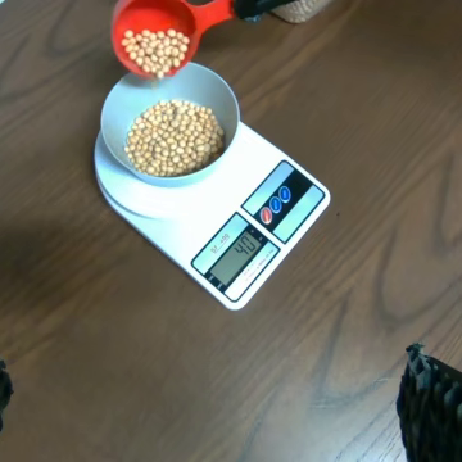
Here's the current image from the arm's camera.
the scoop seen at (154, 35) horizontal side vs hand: left
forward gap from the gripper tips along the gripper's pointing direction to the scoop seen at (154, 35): 11 in
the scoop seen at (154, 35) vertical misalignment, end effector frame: up: 3 in
